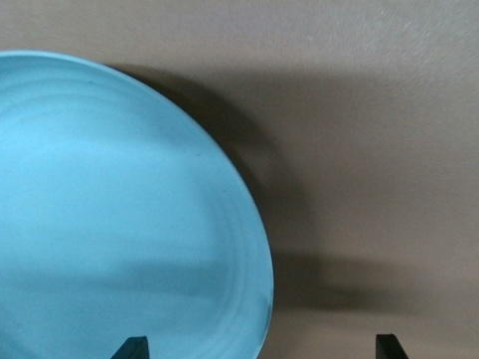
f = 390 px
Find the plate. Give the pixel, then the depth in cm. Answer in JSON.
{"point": [97, 230], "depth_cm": 20.0}
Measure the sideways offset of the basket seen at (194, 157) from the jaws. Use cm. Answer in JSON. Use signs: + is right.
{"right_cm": null}
